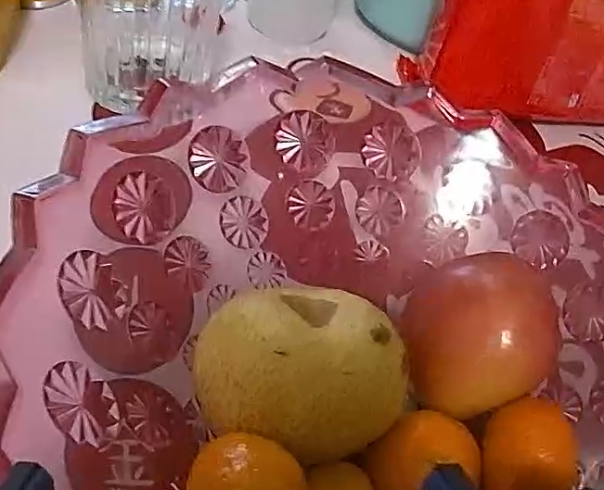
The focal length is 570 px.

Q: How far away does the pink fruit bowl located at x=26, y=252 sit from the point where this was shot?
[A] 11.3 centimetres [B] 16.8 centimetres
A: B
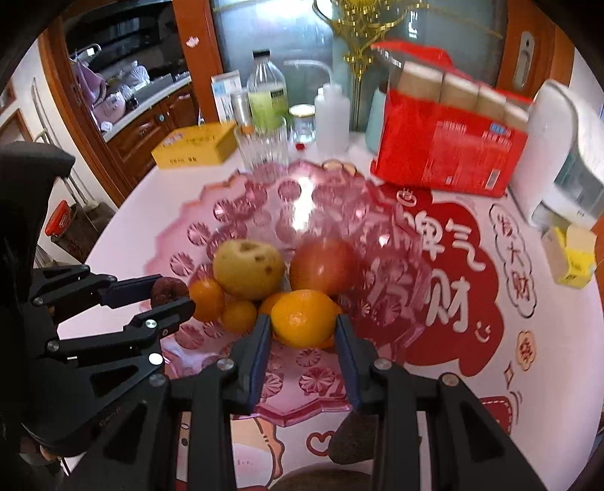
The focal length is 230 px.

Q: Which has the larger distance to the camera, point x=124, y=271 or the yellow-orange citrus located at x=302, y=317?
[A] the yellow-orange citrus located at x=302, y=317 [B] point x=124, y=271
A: B
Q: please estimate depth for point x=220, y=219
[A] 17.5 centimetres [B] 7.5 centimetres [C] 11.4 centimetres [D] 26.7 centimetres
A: D
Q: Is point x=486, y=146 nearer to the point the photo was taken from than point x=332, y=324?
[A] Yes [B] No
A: B
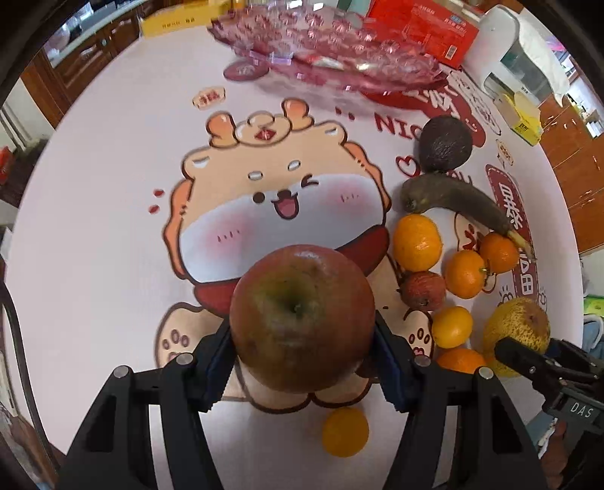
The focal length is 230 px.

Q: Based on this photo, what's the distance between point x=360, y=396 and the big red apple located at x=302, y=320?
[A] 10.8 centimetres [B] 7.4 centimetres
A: A
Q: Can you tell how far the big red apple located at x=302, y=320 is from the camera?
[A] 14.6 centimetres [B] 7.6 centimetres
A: B
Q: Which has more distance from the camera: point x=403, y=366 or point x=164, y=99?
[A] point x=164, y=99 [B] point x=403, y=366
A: A
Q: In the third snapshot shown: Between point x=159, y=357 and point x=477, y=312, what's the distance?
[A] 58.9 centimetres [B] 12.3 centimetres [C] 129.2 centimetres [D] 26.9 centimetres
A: D
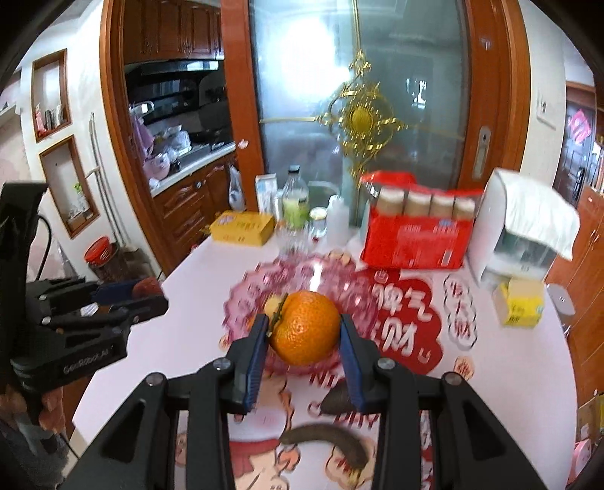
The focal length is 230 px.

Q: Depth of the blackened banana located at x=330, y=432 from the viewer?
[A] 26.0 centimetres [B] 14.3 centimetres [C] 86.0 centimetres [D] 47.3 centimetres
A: A
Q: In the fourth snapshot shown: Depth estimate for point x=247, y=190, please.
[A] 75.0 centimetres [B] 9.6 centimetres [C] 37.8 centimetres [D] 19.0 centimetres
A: A
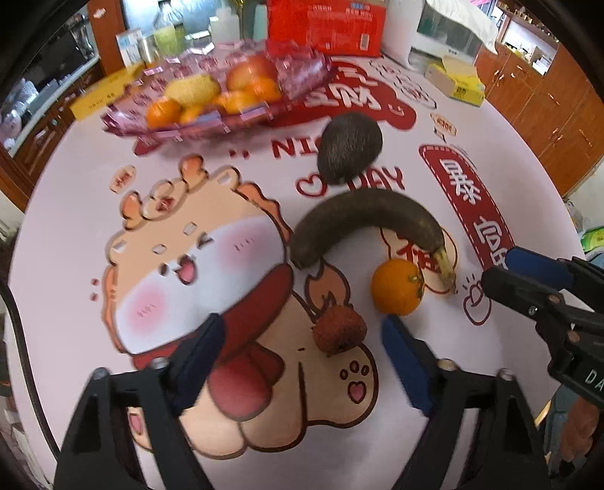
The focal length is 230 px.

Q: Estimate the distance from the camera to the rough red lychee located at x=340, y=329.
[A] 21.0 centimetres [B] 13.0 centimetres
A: B
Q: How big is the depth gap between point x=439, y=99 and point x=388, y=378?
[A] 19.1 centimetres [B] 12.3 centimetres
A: A
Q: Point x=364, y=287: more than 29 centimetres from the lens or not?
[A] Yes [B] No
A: B
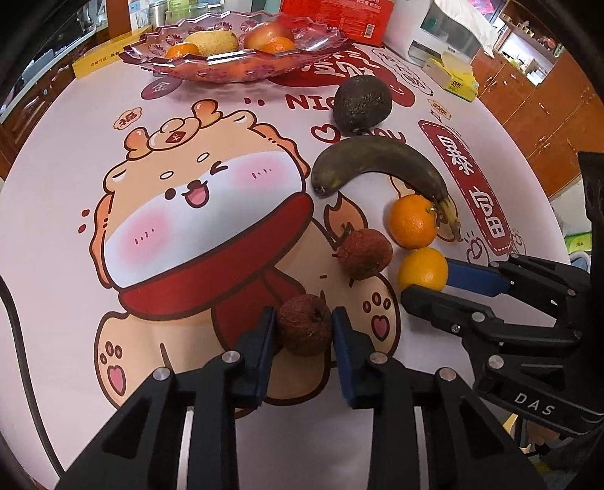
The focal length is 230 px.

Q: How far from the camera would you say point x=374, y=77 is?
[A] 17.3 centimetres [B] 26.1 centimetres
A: A
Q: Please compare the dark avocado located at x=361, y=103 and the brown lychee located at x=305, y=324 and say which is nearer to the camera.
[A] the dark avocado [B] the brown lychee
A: B
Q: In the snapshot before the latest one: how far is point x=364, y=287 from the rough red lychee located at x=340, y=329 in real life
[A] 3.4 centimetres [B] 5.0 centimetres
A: B
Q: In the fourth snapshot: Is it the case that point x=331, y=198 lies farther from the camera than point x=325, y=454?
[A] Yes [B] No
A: A
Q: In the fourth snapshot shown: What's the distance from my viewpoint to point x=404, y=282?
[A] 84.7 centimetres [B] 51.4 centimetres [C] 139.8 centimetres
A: B
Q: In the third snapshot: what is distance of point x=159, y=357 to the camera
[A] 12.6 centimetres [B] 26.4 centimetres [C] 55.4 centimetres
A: A
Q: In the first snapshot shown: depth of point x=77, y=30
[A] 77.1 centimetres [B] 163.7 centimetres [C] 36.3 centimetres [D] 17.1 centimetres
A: C
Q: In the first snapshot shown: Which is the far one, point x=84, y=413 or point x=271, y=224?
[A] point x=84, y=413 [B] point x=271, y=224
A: B
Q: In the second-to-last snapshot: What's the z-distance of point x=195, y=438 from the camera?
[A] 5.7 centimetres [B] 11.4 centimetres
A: B
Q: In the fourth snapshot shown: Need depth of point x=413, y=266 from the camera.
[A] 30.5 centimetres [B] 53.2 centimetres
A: B
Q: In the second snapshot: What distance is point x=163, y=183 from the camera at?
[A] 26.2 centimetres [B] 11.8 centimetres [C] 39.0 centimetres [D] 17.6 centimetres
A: C
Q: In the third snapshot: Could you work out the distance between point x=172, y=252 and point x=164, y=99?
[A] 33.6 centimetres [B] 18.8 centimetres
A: B
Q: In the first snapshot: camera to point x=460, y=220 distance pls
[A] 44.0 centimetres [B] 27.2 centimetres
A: B
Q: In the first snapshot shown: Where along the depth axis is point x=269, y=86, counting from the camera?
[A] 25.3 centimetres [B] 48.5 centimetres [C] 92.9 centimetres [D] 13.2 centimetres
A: A
